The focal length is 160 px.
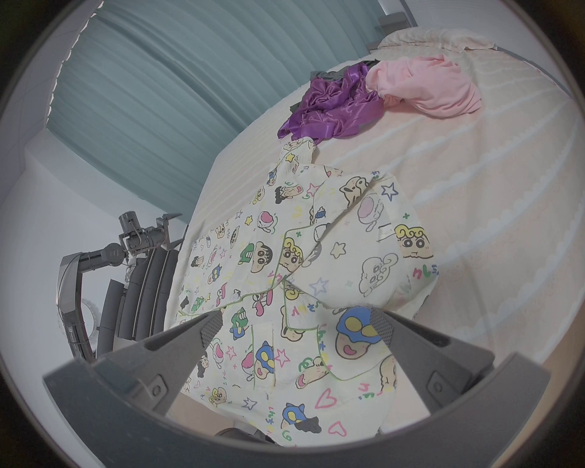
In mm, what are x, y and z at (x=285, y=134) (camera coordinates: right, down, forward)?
(-23, -324, 464)

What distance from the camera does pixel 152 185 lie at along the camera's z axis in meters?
1.496

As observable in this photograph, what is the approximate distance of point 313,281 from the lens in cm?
19.2

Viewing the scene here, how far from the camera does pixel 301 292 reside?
0.190 meters

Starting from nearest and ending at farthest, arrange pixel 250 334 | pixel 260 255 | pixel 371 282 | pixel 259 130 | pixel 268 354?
pixel 371 282 → pixel 268 354 → pixel 250 334 → pixel 260 255 → pixel 259 130

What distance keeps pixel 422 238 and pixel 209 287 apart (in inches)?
15.43

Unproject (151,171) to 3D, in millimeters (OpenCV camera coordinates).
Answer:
(-1619, -724, 1366)

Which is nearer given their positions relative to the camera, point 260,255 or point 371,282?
point 371,282

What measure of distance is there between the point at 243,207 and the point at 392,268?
0.336 meters

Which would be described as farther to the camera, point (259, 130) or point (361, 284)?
point (259, 130)

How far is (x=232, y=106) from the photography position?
1080mm

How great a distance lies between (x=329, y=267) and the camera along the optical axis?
0.189m

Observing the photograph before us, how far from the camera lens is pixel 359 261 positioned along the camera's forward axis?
0.556 feet

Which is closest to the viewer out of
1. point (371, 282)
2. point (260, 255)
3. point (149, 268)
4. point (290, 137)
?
point (371, 282)

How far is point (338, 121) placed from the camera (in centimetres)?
27.8

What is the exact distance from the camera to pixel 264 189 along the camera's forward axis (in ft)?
1.105

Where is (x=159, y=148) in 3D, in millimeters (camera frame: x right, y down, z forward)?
(-1384, -887, 1206)

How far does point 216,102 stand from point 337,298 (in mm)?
1628

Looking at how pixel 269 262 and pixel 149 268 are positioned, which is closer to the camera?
pixel 269 262

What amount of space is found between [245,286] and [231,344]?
10.0 centimetres

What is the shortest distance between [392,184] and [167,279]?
7.133 feet

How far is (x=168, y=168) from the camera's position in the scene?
1.416 metres

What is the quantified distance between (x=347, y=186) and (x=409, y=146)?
0.131 m
